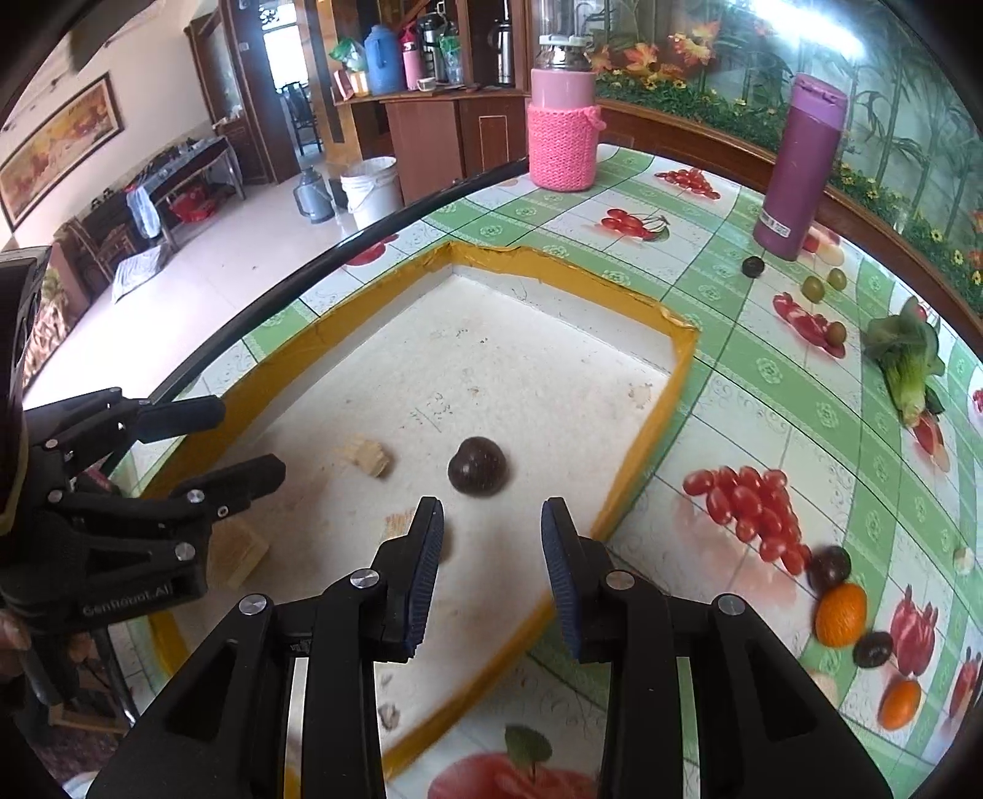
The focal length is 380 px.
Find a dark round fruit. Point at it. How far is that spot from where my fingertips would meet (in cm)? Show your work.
Where the fingertips would meet: at (491, 514), depth: about 12.9 cm
Dark round fruit: at (478, 464), depth: about 16.5 cm
Ahead = object depth - fingertip depth = 16.5 - 12.9 = 3.6 cm
Right of the fingertips: about -0.5 cm
Down from the fingertips: about -1.2 cm
Total distance = sqrt(ahead^2 + right^2 + down^2) = sqrt(3.6^2 + (-0.5)^2 + (-1.2)^2) = 3.8 cm
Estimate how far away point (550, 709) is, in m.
0.119
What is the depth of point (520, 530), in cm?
16.6
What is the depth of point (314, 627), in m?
0.061
